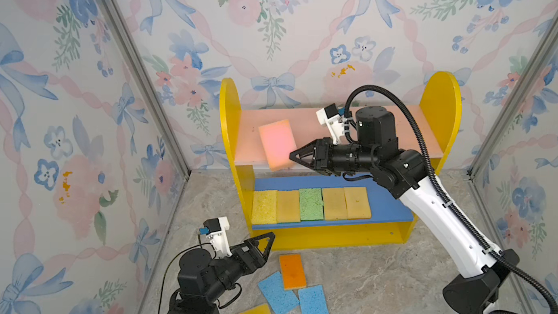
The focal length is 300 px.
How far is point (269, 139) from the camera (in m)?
0.669
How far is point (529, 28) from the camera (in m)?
0.848
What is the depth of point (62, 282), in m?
0.641
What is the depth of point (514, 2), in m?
0.800
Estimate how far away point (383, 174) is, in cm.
53.1
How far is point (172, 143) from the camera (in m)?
1.125
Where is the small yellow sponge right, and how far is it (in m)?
(358, 204), 0.922 m
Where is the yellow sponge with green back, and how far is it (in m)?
(288, 201), 0.931 m
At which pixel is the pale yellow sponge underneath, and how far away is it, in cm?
(335, 206), 91.7 cm
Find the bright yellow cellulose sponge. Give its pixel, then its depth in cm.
(264, 204), 92.4 cm
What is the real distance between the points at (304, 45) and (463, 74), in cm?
50.8
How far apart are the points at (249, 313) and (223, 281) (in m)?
0.287
